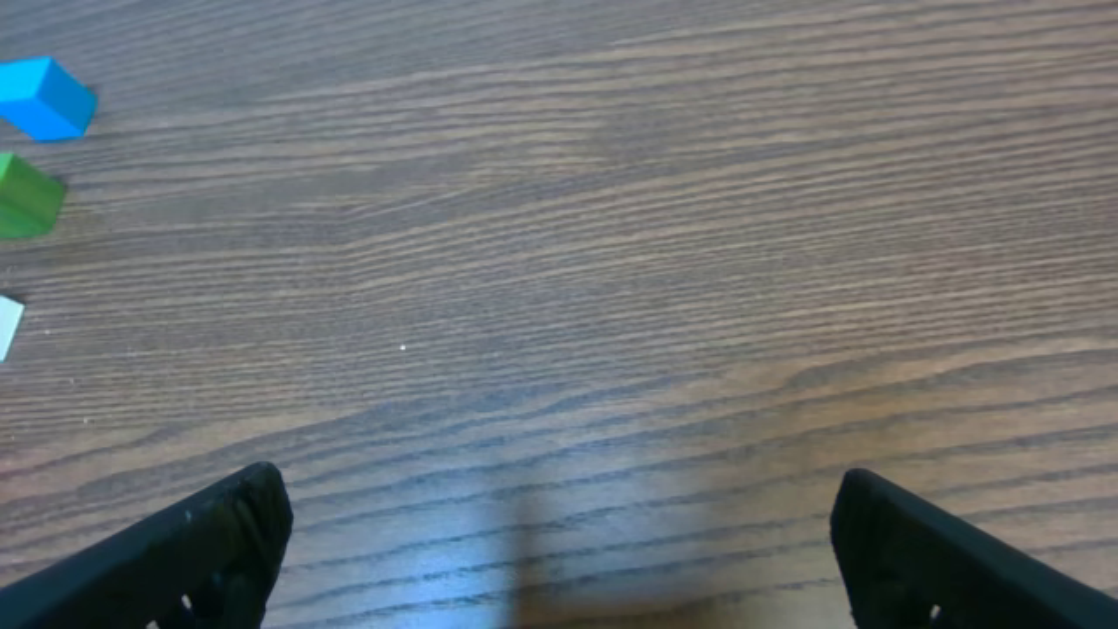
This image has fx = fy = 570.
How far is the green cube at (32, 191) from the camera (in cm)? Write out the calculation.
Physical size ≈ 3.1 cm
Endpoints: (32, 166), (32, 235)
Size in the image = 235 − 166 = 69 px
Distance = focal length × physical size / size in the image = 570 × 3.1 / 69 = 25.6 cm
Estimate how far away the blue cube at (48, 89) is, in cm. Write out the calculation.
Physical size ≈ 3.9 cm
Endpoints: (48, 58), (48, 140)
Size in the image = 140 − 58 = 82 px
Distance = focal length × physical size / size in the image = 570 × 3.9 / 82 = 27.1 cm
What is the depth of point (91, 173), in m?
0.274
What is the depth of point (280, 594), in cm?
18.3
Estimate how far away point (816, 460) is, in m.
0.180
